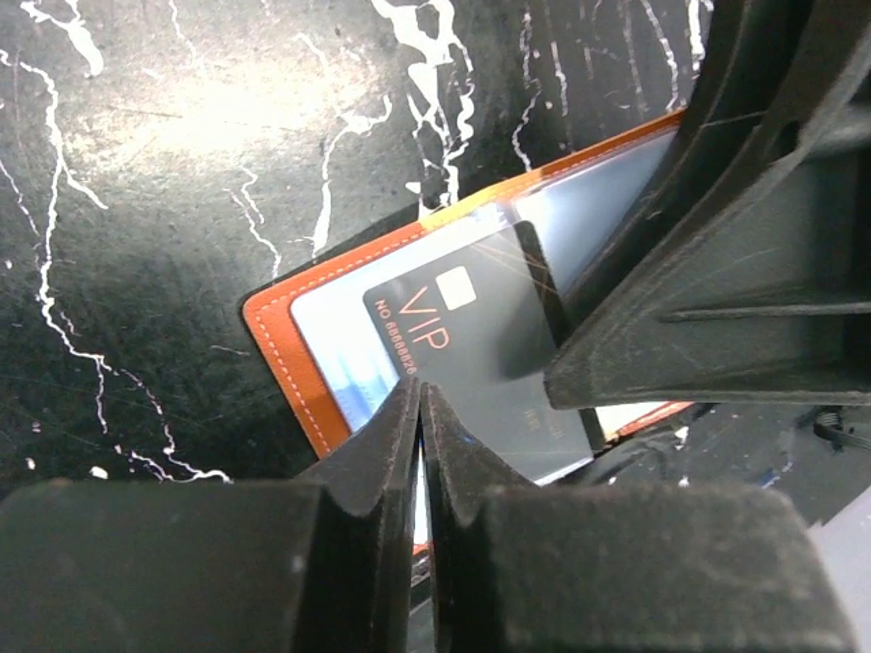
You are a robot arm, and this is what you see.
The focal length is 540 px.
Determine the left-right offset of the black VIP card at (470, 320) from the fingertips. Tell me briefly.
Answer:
For the black VIP card at (470, 320): 0.6 in right.
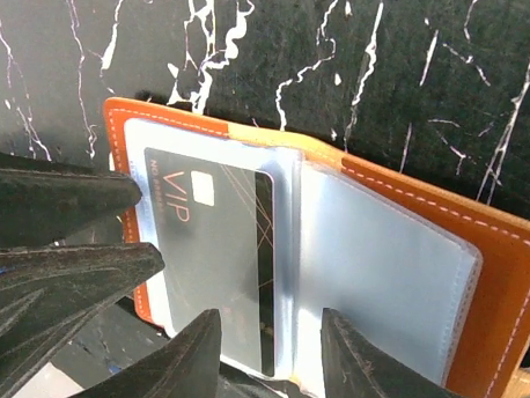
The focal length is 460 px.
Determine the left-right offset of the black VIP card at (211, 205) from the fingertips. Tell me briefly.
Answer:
For the black VIP card at (211, 205): 0.8 in left.
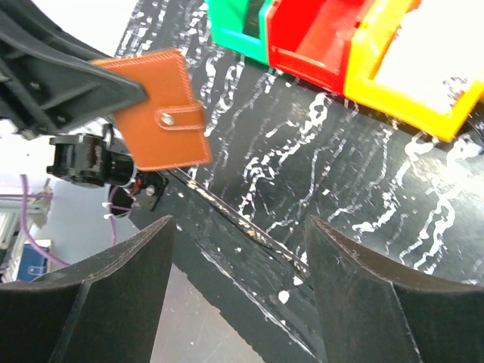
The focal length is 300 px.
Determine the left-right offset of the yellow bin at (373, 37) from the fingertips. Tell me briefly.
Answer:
For the yellow bin at (373, 37): 5.3 in right.
